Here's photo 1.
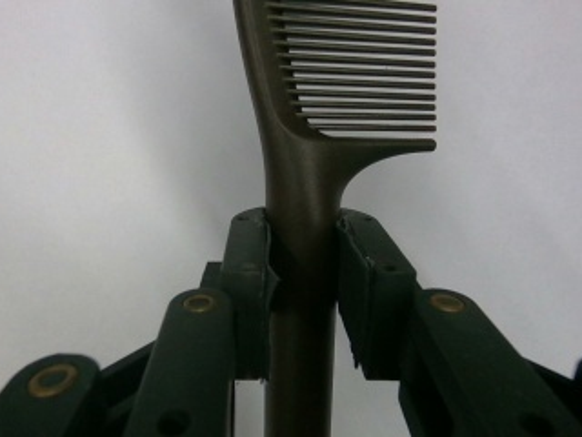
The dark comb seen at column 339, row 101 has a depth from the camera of 0.079 m.
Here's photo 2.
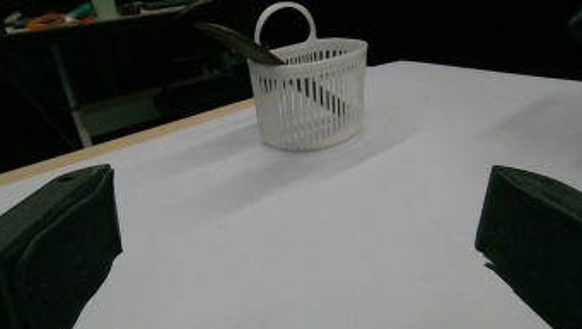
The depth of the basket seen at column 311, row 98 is 0.370 m.
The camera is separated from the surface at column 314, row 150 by 0.408 m.
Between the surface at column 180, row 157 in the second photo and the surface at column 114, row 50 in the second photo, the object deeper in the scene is the surface at column 114, row 50 in the second photo.
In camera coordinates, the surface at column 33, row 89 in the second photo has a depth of 1.523 m.
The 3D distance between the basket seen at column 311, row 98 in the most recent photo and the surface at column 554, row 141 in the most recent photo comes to 0.253 m.
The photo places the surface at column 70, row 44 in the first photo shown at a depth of 0.151 m.
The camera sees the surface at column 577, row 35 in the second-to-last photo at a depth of 0.189 m.
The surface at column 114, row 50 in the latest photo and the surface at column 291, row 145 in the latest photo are 1.585 m apart.
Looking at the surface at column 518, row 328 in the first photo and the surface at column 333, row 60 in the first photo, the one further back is the surface at column 518, row 328 in the first photo.
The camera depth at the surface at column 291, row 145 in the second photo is 0.400 m.
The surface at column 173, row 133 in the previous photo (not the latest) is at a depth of 0.156 m.
